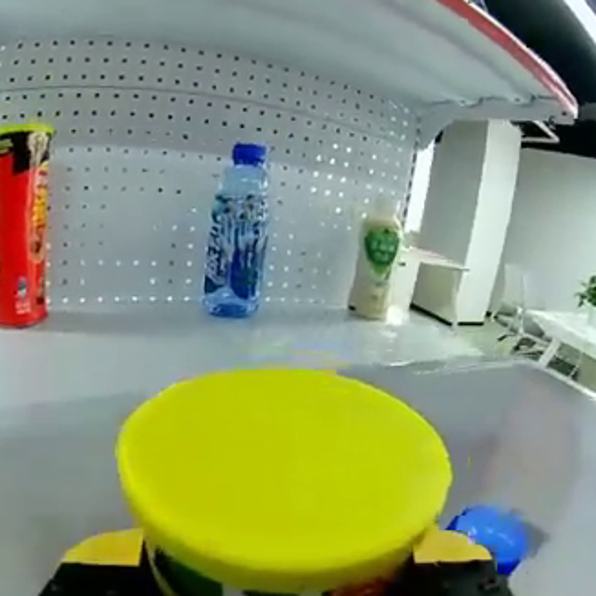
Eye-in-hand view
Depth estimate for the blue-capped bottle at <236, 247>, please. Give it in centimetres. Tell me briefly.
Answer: Around 42.8 cm.
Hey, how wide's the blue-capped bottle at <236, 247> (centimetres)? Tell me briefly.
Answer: About 6.8 cm, judging by the image.
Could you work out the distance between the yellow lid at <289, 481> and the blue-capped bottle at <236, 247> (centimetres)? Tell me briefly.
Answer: My estimate is 38.7 cm.
